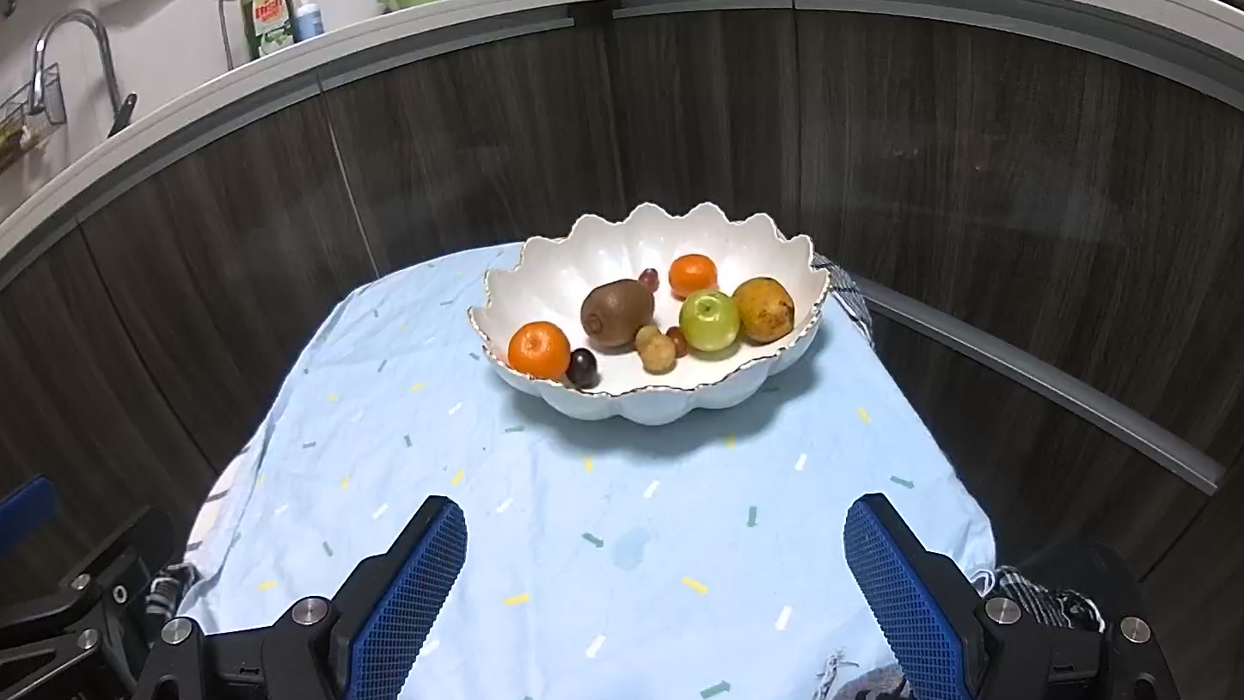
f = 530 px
Measured from the camera, what are the coordinates of the green apple along x right, y down, z forward? Please use metres. Answer: (0.043, -0.024, 0.400)
Relative to the camera, where is the kiwi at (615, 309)? Axes are x right, y down, z forward; units are metres. Answer: (-0.031, -0.034, 0.417)
